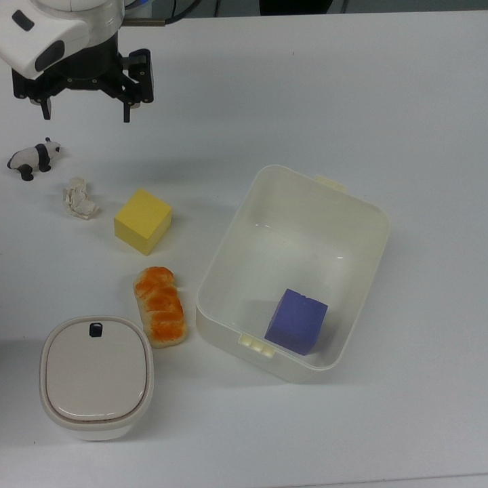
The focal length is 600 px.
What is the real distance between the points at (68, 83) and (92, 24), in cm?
12.0
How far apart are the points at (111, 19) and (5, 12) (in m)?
0.089
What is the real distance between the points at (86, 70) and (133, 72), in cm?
6.9
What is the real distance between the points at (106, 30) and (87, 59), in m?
0.042
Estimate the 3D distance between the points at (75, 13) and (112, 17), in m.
0.042
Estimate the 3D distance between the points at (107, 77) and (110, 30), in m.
0.097
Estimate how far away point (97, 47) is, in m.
0.555
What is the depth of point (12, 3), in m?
0.511
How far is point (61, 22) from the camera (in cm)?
50.2
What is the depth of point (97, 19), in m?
0.511
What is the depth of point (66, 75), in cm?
58.7
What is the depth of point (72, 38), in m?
0.515
